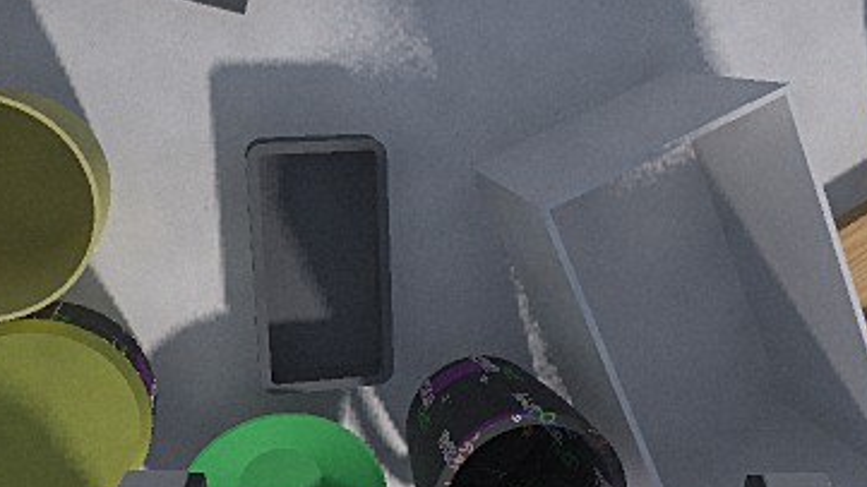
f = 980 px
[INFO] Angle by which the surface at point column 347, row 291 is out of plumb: 90°
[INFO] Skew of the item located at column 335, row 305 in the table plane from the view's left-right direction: 89°
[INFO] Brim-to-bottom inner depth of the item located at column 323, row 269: 0.016 metres
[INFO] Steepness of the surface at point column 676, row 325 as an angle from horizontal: 0°
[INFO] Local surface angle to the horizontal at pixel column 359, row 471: 45°
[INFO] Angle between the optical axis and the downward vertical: 17°
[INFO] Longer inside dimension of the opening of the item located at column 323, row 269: 0.095 metres
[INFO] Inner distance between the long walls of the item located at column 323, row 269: 0.047 metres
